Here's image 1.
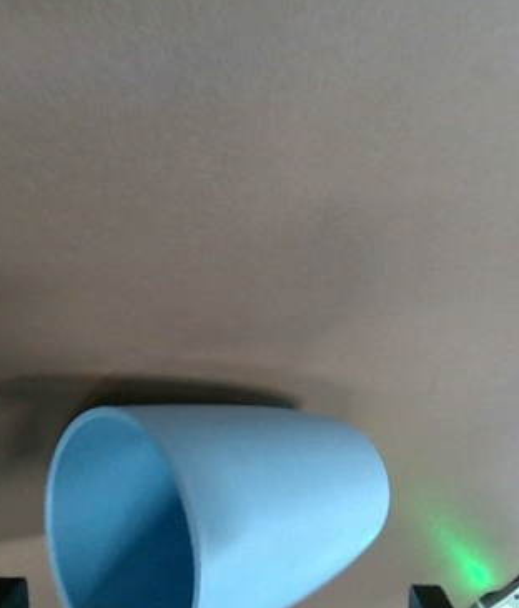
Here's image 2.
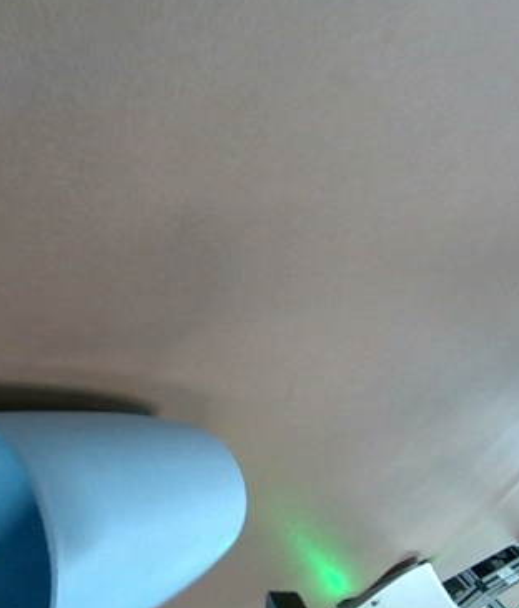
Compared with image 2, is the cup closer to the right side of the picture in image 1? yes
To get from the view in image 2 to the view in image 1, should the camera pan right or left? left
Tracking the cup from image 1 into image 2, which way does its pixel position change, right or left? left
